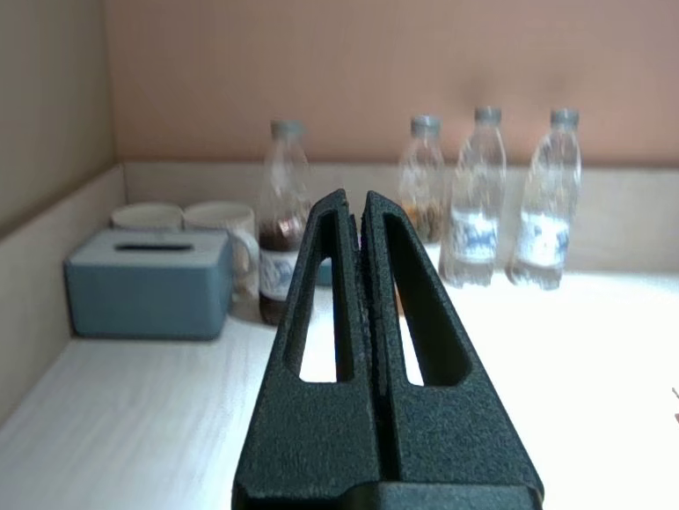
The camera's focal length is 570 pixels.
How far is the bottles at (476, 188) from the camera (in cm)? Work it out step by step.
True size ≈ 23.0 cm
Edge pixels: (465, 285), (486, 108)
Size in pixels = √((486 − 465)² + (285 − 108)²) = 178 px
Depth = focal length × true size / size in pixels = 570 × 23.0 / 178 = 73.7 cm
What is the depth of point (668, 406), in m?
0.519
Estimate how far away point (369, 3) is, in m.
0.704
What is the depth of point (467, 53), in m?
0.723
